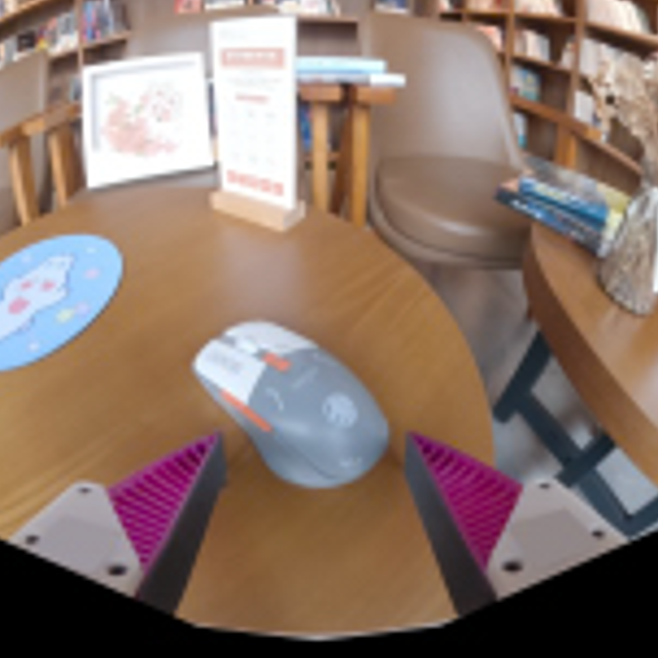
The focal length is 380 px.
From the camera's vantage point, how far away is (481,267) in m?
0.664

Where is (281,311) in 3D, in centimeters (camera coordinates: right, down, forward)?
(-3.7, -1.3, 29.1)

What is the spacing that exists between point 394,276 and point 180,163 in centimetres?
62.5

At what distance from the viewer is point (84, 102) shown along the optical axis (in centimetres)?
57.0

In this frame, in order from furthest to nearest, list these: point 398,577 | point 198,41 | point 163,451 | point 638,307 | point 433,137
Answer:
point 433,137 → point 198,41 → point 638,307 → point 163,451 → point 398,577

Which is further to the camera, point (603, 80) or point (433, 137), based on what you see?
point (433, 137)

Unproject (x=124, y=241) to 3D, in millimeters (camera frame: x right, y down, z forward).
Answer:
(-215, -88, 353)

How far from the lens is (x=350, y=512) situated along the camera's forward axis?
0.185 m

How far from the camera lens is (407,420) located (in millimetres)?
228

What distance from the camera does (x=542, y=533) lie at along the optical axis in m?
0.075

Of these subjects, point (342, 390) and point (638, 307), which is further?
point (638, 307)

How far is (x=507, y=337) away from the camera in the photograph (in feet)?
3.584

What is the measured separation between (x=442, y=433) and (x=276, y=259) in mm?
210

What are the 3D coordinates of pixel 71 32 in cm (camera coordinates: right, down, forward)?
(-128.0, -143.1, 108.1)

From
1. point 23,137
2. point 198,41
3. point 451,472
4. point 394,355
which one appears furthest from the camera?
point 198,41

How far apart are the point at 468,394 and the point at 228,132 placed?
0.334 meters

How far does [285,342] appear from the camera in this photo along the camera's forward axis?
224 mm

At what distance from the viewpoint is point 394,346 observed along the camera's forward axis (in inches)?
10.68

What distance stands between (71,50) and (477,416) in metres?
2.153

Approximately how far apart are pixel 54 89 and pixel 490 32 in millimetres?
3119

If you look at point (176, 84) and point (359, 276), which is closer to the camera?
point (359, 276)

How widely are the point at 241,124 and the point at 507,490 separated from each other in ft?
1.224

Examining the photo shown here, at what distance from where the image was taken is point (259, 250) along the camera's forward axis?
349 millimetres
